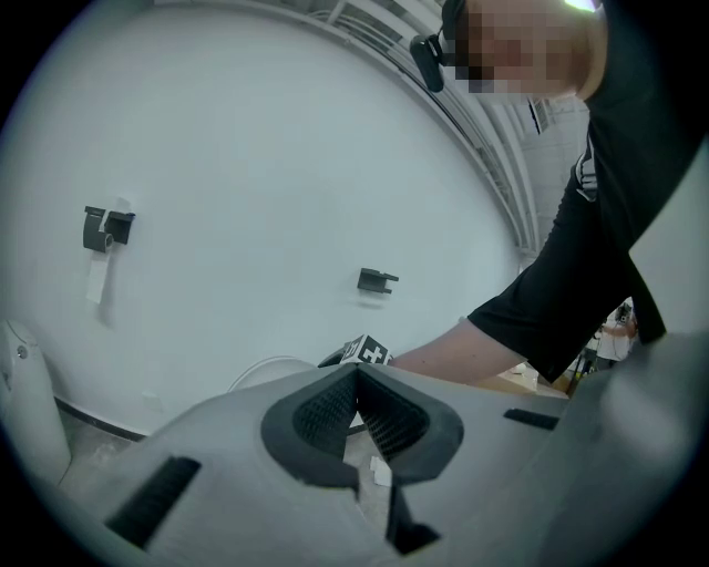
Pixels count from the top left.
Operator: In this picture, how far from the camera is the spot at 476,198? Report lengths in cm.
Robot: 143.5 cm
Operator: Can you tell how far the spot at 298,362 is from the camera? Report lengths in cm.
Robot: 40.3 cm
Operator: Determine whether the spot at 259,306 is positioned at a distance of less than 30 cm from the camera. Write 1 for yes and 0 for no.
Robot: 0
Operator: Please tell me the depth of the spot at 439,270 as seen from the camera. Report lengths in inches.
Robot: 45.1 in
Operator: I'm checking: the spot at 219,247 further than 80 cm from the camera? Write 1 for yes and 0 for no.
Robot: 0
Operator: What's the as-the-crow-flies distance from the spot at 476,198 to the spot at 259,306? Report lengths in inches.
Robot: 82.5 in
